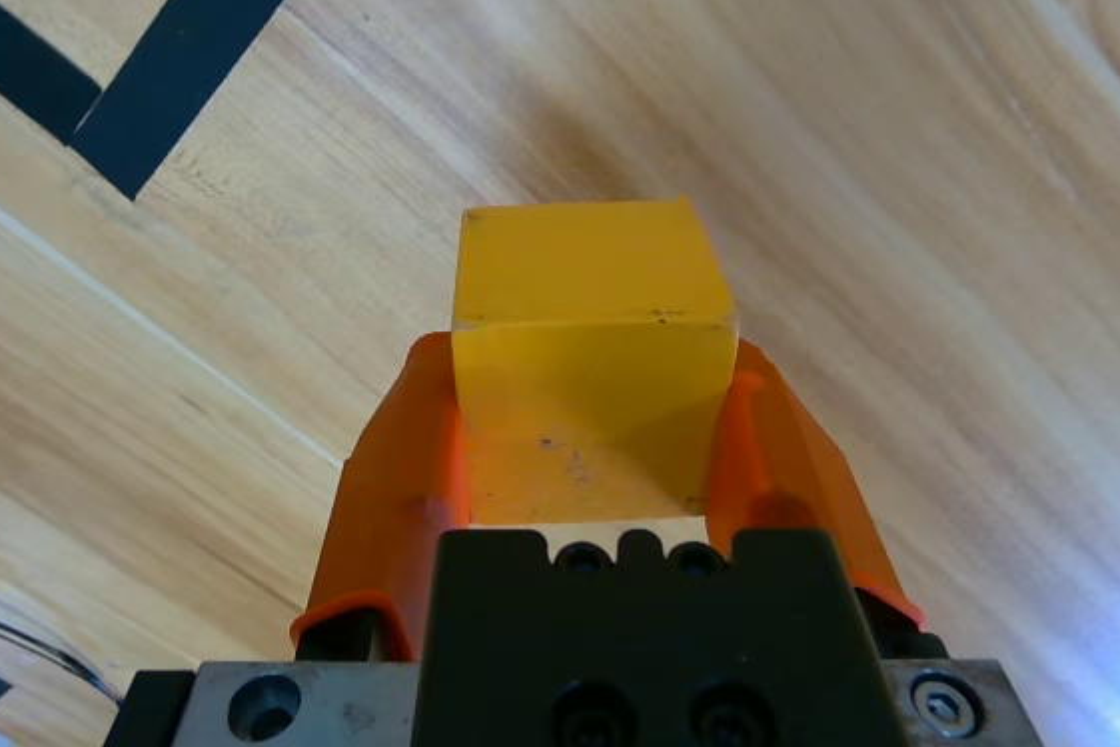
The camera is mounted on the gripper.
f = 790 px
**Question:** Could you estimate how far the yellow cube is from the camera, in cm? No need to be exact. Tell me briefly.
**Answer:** Seen from the camera, the yellow cube lies at a depth of 12 centimeters.

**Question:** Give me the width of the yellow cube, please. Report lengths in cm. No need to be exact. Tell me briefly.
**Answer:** For the yellow cube, the width is 4 centimeters.

